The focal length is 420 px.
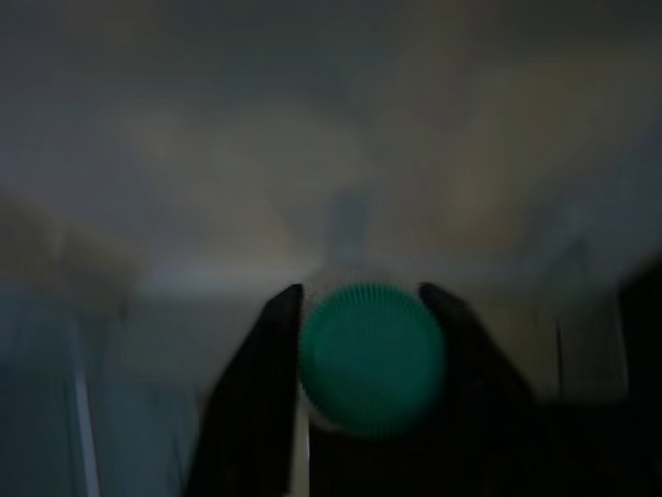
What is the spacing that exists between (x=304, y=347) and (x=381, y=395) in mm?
17

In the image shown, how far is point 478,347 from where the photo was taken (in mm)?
78

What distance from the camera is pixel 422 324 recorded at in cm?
8.0

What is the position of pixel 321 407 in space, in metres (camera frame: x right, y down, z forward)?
(-0.003, 0.030, 0.079)

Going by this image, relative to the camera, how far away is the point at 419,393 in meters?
0.074

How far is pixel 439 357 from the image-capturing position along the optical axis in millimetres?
79

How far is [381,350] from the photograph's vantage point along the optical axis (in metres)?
0.076

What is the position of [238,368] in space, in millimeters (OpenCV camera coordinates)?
(-18, 22, 76)

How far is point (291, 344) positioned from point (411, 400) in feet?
0.083

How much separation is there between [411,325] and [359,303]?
1.1cm

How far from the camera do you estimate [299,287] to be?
3.89 inches

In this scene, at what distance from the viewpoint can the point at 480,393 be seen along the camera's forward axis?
0.072 meters

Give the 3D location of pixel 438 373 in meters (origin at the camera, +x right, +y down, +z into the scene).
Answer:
(0.019, 0.023, 0.077)

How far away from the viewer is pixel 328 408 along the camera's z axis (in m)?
0.078

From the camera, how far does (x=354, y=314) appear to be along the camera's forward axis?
80 millimetres
